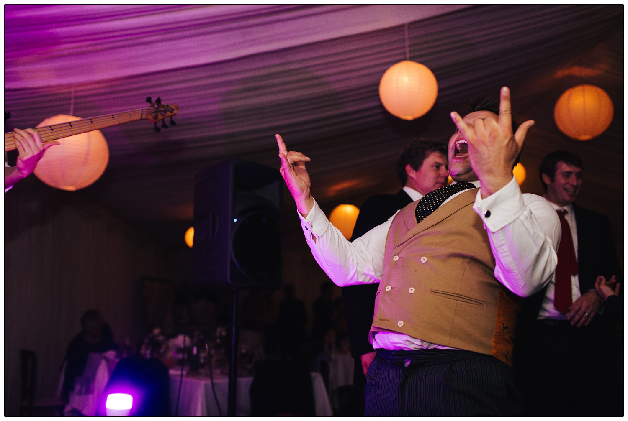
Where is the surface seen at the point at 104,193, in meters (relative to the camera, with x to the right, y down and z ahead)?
(-2.33, -0.19, 5.30)

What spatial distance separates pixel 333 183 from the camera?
5.48 m

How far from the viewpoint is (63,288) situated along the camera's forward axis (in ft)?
17.3

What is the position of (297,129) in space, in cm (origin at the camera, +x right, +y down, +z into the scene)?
(-13, -66, 389)

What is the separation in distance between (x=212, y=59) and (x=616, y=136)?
4.90m

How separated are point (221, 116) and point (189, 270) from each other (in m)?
5.45

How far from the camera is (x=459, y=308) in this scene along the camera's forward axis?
3.59ft

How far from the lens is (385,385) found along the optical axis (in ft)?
3.76

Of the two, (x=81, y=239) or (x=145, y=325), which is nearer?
(x=81, y=239)

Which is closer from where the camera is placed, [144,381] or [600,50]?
[144,381]

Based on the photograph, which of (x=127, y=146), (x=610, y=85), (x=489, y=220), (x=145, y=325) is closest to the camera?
(x=489, y=220)

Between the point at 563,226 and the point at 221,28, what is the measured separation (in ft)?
6.71

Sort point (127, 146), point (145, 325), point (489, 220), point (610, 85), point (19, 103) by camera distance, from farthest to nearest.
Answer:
point (145, 325) → point (610, 85) → point (127, 146) → point (19, 103) → point (489, 220)

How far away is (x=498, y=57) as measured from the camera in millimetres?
3623

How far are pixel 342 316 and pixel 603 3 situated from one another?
399 cm

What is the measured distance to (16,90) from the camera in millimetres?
2689

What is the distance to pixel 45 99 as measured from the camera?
2.83 m

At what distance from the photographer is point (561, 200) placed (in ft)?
7.68

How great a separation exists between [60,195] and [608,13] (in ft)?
17.9

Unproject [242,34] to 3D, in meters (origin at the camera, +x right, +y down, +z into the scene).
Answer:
(-0.41, -1.01, 2.74)

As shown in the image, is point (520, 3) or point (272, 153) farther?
point (272, 153)

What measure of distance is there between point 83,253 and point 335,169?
3165 mm

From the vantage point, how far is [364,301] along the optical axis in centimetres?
181
